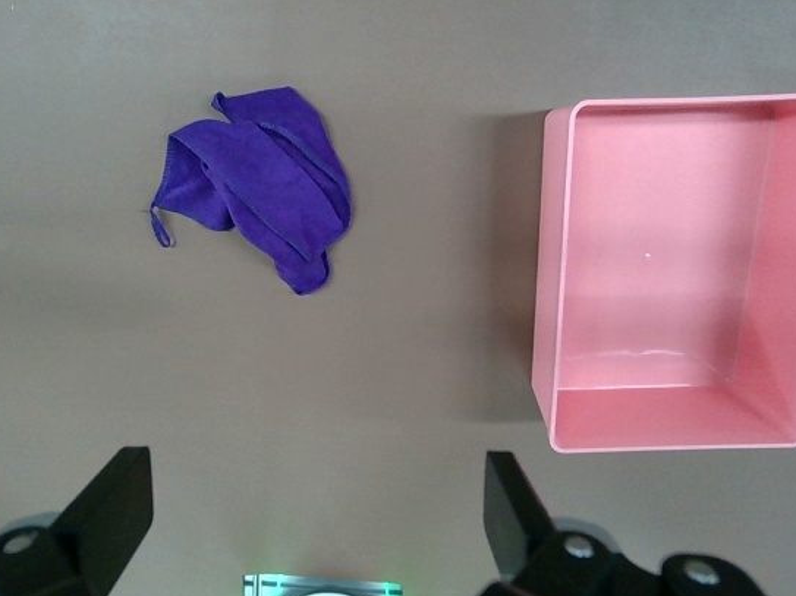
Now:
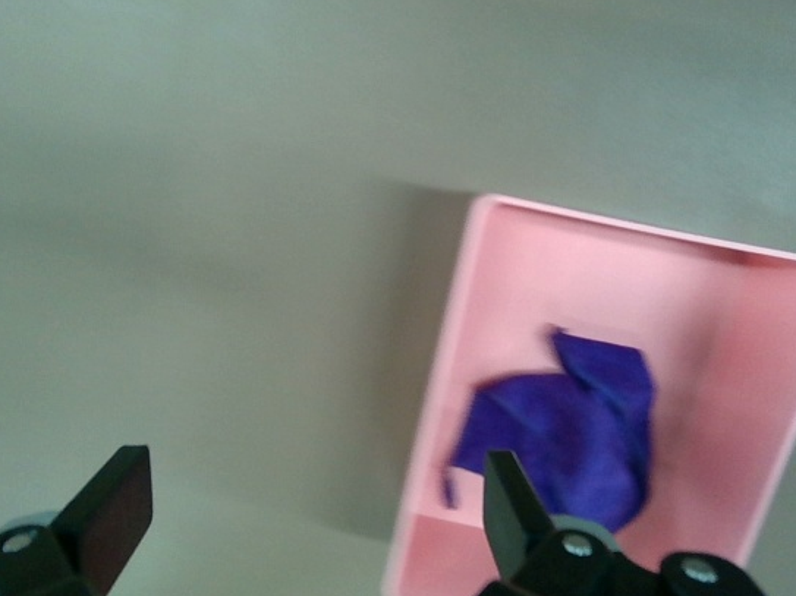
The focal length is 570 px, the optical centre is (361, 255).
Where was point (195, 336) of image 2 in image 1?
[332, 286]
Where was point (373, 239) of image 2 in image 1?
[466, 168]
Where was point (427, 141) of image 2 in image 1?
[496, 76]
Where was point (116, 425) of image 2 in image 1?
[277, 379]
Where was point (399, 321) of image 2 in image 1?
[500, 232]
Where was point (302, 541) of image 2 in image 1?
[453, 439]
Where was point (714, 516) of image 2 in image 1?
[792, 324]
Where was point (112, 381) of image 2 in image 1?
[267, 342]
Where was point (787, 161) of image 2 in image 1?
[794, 25]
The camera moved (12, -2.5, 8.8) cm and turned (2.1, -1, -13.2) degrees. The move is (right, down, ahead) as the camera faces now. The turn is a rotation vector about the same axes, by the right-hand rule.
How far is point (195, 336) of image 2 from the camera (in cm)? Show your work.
Same point in image 1: (332, 286)
Lens distortion: small
Corrected for the turn = (332, 286) rotated by (-2.1, 1, 13.2) degrees = (333, 300)
Disparity in x = 333 - 195 = 138 px
Pixels from centre = 333 - 361 = -28 px
Depth = (focal length * move right - pixels from centre * move ahead) / disparity = (570 * 12 - (-28) * 8.8) / 138 = (6840 - (-246.4)) / 138 = 7086.4 / 138 = 51.4 cm
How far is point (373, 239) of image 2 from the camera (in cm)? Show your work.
Same point in image 1: (466, 168)
Lens distortion: small
Corrected for the turn = (466, 168) rotated by (-2.1, 1, 13.2) degrees = (491, 216)
Disparity in x = 491 - 373 = 118 px
Pixels from centre = 491 - 361 = 130 px
Depth = (focal length * move right - pixels from centre * move ahead) / disparity = (570 * 12 - 130 * 8.8) / 118 = (6840 - 1144) / 118 = 5696 / 118 = 48.3 cm
